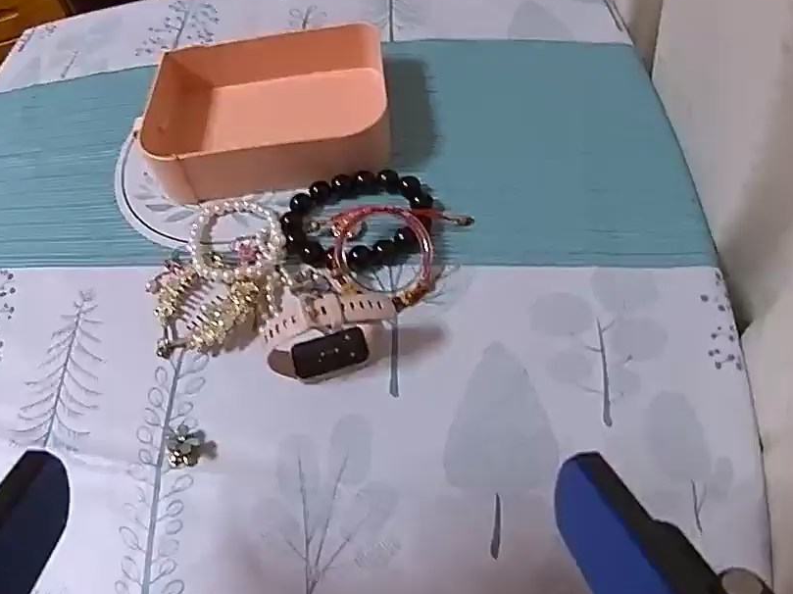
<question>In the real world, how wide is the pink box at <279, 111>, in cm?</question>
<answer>I'd put it at 19.1cm.</answer>
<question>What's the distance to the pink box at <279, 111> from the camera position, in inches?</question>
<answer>The pink box at <279, 111> sits about 18.1in away.</answer>
